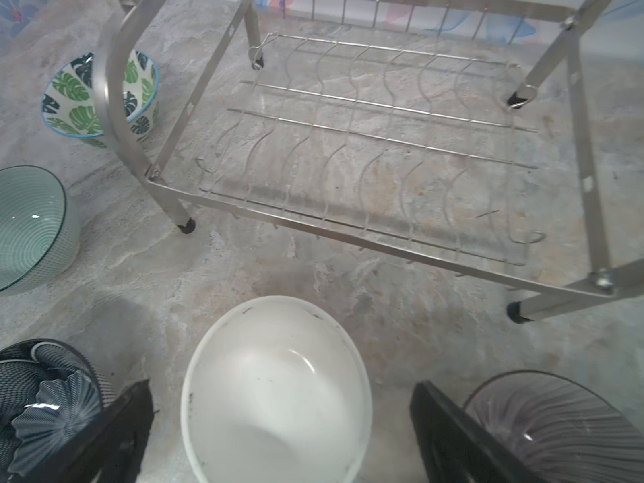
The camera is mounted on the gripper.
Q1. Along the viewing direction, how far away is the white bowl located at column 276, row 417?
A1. 209 millimeters

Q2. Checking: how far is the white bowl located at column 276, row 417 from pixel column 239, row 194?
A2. 197 millimeters

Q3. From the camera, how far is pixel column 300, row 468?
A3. 200 millimeters

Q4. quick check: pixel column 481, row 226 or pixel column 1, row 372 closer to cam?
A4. Pixel column 1, row 372

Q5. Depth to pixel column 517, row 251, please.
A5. 277 millimeters

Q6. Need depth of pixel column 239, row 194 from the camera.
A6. 279 millimeters

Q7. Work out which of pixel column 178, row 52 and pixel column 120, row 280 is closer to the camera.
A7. Pixel column 120, row 280

